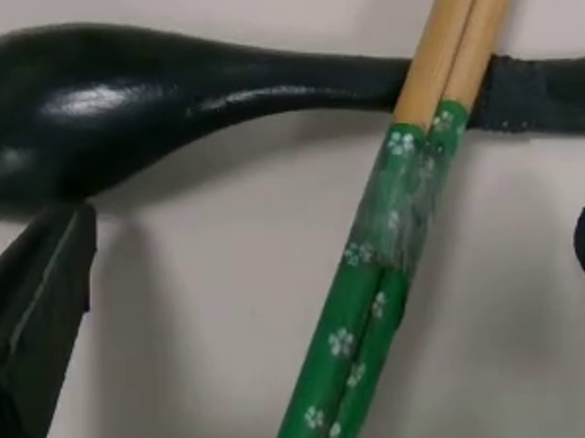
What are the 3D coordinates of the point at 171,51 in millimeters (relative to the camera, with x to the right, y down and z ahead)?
(-26, -36, 140)

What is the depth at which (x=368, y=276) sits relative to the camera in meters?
0.12

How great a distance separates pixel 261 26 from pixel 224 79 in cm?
3.9

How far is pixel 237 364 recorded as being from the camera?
0.15 metres

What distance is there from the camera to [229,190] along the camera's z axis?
158 mm

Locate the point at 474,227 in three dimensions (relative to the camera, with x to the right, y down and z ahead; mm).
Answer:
(46, 2, 161)

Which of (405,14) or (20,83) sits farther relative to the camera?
(405,14)

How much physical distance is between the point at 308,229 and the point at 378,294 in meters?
0.05

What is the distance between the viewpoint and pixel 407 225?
124 millimetres

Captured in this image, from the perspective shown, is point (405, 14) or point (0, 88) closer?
point (0, 88)

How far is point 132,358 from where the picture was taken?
14.6cm

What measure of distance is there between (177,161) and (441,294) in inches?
2.87

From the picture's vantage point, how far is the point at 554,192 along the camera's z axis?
0.17 meters

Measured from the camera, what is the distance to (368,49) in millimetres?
170

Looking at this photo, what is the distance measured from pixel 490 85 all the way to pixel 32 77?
0.334 ft

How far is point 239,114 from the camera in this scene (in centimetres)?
14.0

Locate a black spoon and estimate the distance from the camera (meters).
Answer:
[159, 104], 0.138 meters
